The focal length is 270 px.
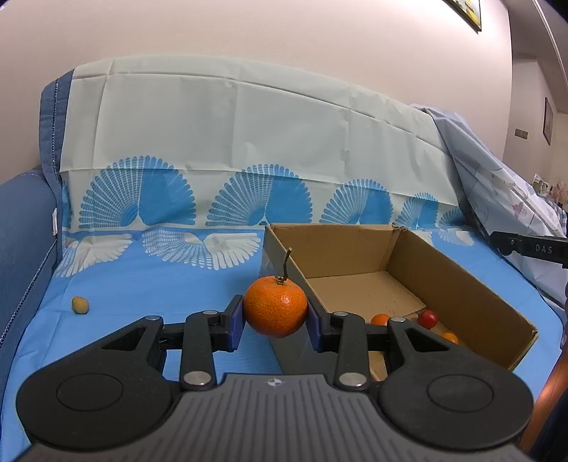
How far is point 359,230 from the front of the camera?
1.486ft

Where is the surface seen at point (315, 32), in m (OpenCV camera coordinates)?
(0.127, -0.673, 0.672)

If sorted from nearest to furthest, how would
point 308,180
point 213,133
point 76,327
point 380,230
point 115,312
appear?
point 76,327 < point 115,312 < point 380,230 < point 213,133 < point 308,180

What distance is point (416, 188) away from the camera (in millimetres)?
838

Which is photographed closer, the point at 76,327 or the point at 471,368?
the point at 471,368

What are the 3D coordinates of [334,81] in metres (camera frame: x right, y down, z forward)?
(0.161, -0.441, 0.641)

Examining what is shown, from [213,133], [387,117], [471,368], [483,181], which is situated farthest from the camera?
[483,181]

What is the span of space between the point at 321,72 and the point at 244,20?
0.307m

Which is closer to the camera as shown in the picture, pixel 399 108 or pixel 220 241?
pixel 220 241

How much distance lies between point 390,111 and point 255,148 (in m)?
0.480

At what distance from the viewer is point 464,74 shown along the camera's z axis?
3.161ft

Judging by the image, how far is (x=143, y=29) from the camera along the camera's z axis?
0.497 m

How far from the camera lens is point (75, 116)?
0.413 metres

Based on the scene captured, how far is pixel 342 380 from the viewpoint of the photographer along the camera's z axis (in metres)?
0.060

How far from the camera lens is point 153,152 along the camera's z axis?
1.668 feet

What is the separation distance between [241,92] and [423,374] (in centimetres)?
63.3

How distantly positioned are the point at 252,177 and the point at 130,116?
0.320 meters

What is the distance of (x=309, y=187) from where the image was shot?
68.1 cm

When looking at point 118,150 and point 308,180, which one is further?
point 308,180

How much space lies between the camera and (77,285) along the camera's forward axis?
0.361 metres

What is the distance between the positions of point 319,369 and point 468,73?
1.662 metres

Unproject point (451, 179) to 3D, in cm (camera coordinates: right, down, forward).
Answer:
(72.1, -24.1, 90.6)

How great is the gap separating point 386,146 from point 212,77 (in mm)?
549
